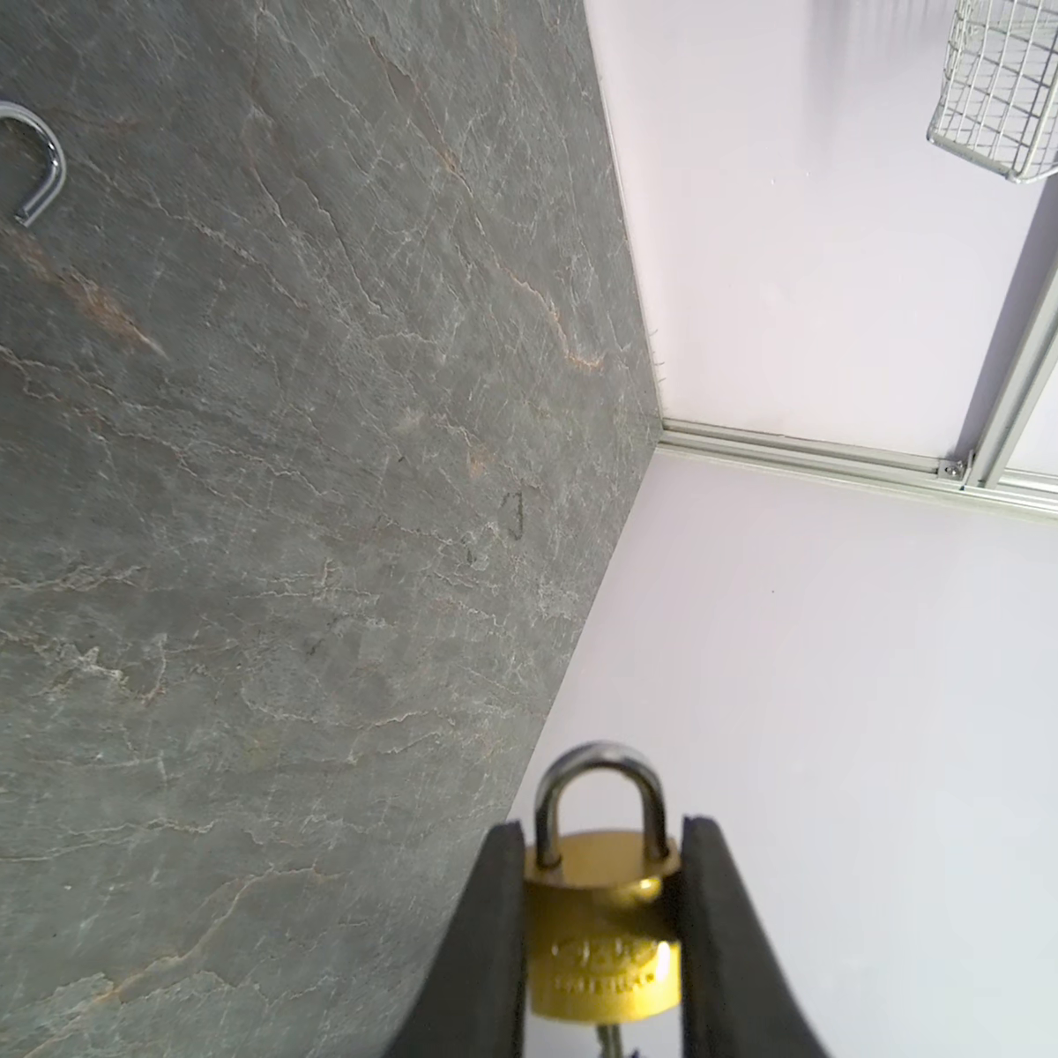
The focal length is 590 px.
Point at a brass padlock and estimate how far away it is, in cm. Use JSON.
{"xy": [599, 912], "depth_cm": 7.9}
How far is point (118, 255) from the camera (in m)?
0.21
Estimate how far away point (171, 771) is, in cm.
26.9
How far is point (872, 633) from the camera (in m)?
0.67
